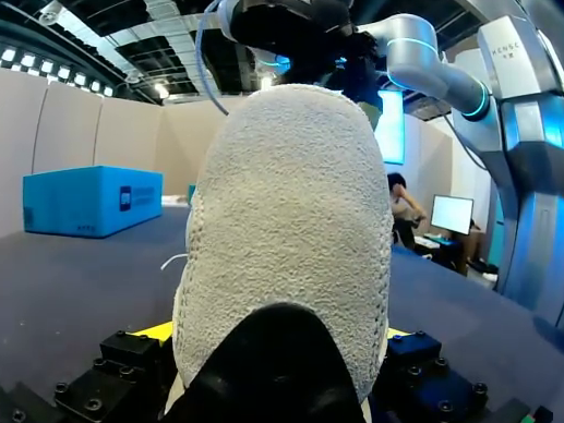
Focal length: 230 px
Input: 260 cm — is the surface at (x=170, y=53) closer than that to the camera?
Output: No.
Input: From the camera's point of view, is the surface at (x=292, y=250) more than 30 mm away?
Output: Yes.
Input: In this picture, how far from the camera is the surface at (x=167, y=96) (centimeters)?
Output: 503.4 cm.
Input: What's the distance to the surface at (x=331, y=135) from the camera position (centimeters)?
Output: 6.8 cm.
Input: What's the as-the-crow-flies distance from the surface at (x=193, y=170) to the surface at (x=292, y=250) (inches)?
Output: 103.4 in.
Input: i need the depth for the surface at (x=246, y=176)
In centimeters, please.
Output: 6.6 cm.
